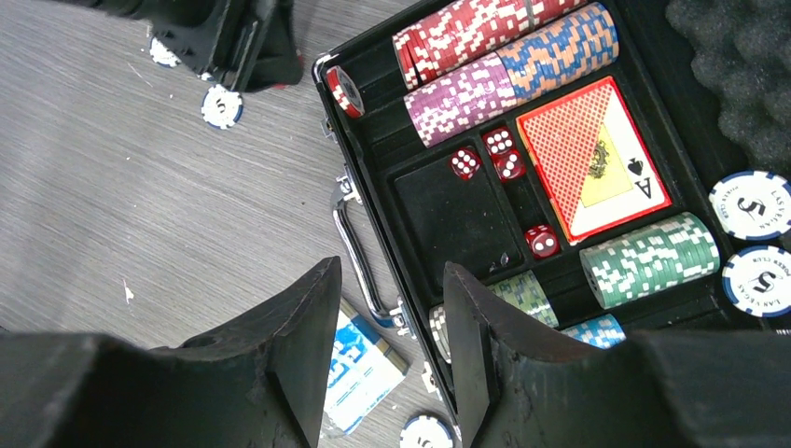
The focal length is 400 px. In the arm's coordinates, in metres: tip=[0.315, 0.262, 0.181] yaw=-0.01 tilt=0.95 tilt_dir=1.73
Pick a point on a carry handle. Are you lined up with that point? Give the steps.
Carry handle: pixel (350, 247)
Going straight down, the gripper lands at: (444, 258)
Error right in the picture ~ -0.074 m
Error up in the picture ~ 0.007 m
Picture right, in the arm's axes = (cos(yaw), sin(yaw)) = (cos(-0.01), sin(-0.01)) = (1.000, -0.010)
Picture up, in the arm's axes = (-sin(yaw), cos(yaw)) = (0.010, 1.000)
Move = error right * picture right + error up * picture up = -0.074 * (1.000, -0.010) + 0.007 * (0.010, 1.000) = (-0.074, 0.008) m
Goal = tip + move = (0.315, 0.262) + (-0.074, 0.008) = (0.241, 0.270) m
Distance to move = sqrt((-0.074)**2 + 0.008**2) = 0.074 m
Lined up (within 0.02 m)? 0.074 >= 0.02, so no
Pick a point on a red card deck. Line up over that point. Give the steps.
Red card deck: pixel (592, 159)
Going straight down, the gripper lands at: (444, 258)
Error right in the picture ~ 0.100 m
Error up in the picture ~ 0.066 m
Picture right, in the arm's axes = (cos(yaw), sin(yaw)) = (cos(-0.01), sin(-0.01)) = (1.000, -0.010)
Picture up, in the arm's axes = (-sin(yaw), cos(yaw)) = (0.010, 1.000)
Move = error right * picture right + error up * picture up = 0.100 * (1.000, -0.010) + 0.066 * (0.010, 1.000) = (0.101, 0.065) m
Goal = tip + move = (0.315, 0.262) + (0.101, 0.065) = (0.416, 0.327) m
Distance to move = sqrt(0.101**2 + 0.065**2) = 0.120 m
Already lined up (within 0.02 m)? 0.120 >= 0.02, so no
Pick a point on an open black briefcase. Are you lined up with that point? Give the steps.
Open black briefcase: pixel (452, 219)
Going straight down, the gripper lands at: (444, 258)
Error right in the picture ~ 0.007 m
Error up in the picture ~ 0.029 m
Picture right, in the arm's axes = (cos(yaw), sin(yaw)) = (cos(-0.01), sin(-0.01)) = (1.000, -0.010)
Picture up, in the arm's axes = (-sin(yaw), cos(yaw)) = (0.010, 1.000)
Move = error right * picture right + error up * picture up = 0.007 * (1.000, -0.010) + 0.029 * (0.010, 1.000) = (0.007, 0.029) m
Goal = tip + move = (0.315, 0.262) + (0.007, 0.029) = (0.322, 0.291) m
Distance to move = sqrt(0.007**2 + 0.029**2) = 0.030 m
Lined up (within 0.02 m)? 0.030 >= 0.02, so no
